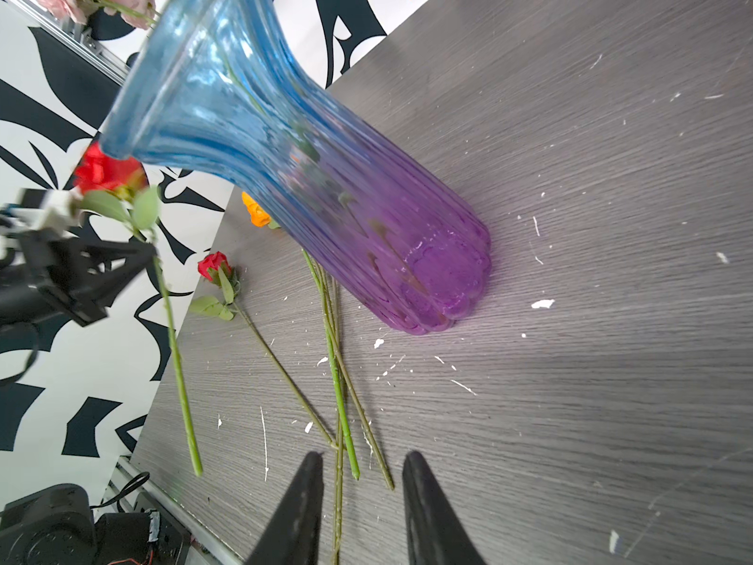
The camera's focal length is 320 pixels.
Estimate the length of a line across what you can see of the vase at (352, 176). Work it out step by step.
True size ≈ 19.9 cm
Edge pixels: (144, 49), (490, 260)
Apparent size = √((490 - 144)² + (260 - 49)²) = 405 px
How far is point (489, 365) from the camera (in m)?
0.213
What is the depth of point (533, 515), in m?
0.166
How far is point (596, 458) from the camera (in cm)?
15.8
